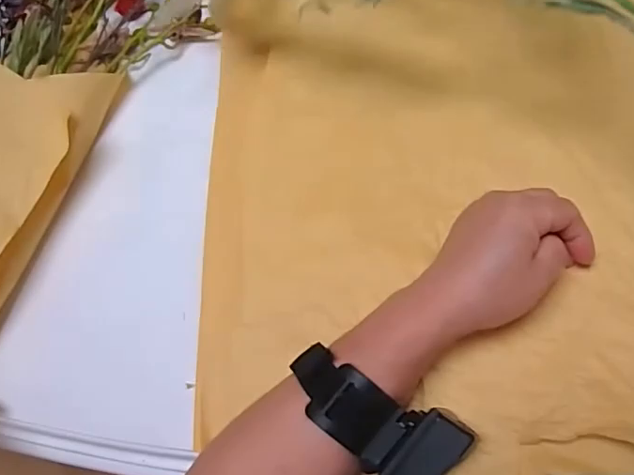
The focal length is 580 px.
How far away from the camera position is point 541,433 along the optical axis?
0.948 ft

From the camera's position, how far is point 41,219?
0.402m

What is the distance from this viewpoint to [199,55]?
478mm

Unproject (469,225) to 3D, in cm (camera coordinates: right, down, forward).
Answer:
(8.4, -0.7, 31.3)

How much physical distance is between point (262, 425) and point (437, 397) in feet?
0.345

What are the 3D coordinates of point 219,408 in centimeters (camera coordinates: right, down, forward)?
(-6.3, 10.7, 35.2)

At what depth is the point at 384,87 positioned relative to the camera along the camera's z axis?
0.412 meters

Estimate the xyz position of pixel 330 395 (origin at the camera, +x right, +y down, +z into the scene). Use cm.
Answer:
(0.5, 7.9, 28.3)

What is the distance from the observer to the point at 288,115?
411 millimetres

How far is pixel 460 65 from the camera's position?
1.342 ft

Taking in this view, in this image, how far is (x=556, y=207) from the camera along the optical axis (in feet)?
0.978

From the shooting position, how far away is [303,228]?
367 mm

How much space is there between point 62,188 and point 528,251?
33.1 centimetres

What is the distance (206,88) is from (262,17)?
2.89 inches

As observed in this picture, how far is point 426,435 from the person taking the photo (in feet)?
0.943

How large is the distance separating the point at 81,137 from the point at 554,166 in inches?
13.69
